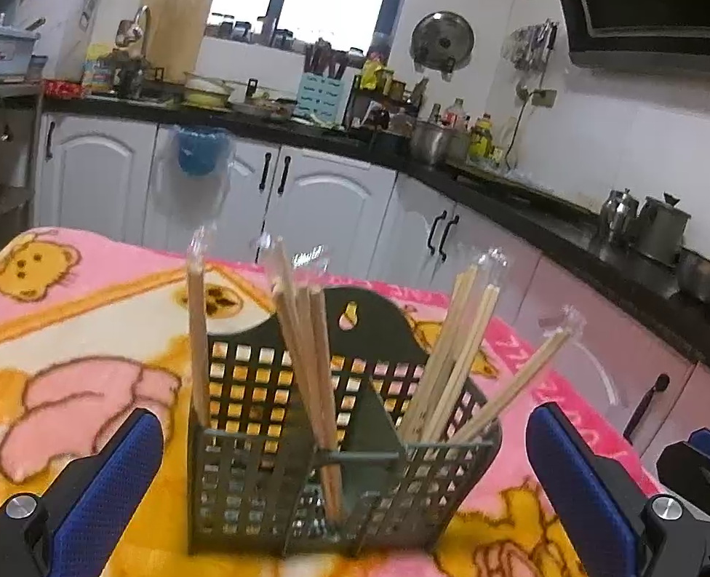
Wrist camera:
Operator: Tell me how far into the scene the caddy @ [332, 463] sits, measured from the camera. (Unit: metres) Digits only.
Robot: 0.221
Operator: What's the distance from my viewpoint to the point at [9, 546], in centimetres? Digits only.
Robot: 4.9
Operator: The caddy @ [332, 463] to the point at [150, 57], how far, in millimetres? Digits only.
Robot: 1884
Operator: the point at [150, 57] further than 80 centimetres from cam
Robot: Yep
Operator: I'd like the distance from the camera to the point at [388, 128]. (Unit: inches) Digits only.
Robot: 72.0
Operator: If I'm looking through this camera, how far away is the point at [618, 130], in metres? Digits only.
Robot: 1.224
